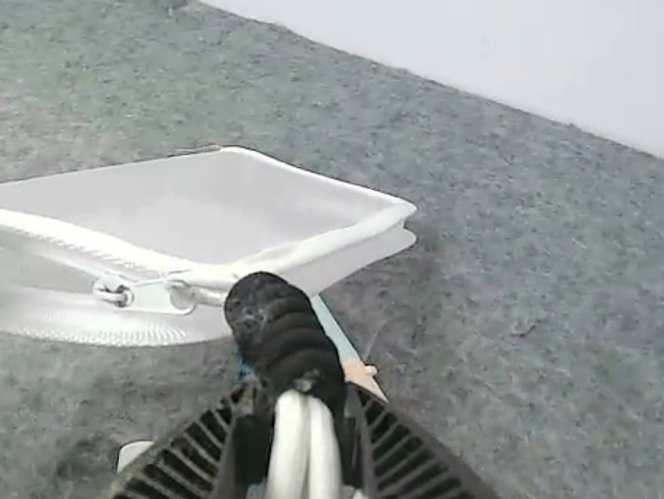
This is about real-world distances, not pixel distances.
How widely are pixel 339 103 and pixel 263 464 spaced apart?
35.3 cm

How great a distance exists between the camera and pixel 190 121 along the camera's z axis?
421mm

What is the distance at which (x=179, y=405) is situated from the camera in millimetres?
283

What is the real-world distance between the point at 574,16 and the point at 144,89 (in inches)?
10.94

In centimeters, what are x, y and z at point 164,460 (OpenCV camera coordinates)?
(-2.6, 3.2, 10.0)

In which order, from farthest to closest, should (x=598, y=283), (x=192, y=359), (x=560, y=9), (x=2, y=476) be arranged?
(x=560, y=9) > (x=598, y=283) > (x=192, y=359) > (x=2, y=476)

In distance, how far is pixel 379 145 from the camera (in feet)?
1.36

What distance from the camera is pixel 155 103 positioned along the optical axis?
0.43 meters

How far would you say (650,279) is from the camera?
1.136ft

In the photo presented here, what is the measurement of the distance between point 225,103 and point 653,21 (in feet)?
0.87

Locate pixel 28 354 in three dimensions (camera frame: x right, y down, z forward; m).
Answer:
(-0.137, 0.047, 0.298)

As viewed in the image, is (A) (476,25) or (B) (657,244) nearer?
(B) (657,244)

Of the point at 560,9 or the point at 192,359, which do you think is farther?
the point at 560,9

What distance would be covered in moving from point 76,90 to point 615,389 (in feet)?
1.22

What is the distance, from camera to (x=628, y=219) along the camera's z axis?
14.84 inches

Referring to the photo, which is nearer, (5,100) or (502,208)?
(502,208)

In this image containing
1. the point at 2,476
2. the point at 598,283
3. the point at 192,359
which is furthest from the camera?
the point at 598,283

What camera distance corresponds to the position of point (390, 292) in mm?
332

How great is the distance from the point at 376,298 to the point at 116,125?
0.20 m

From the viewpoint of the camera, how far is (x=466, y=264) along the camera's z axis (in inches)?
13.66

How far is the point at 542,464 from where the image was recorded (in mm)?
271

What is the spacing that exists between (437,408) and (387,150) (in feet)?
0.60

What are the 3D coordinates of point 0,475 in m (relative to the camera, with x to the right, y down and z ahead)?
(-0.131, 0.089, 0.260)
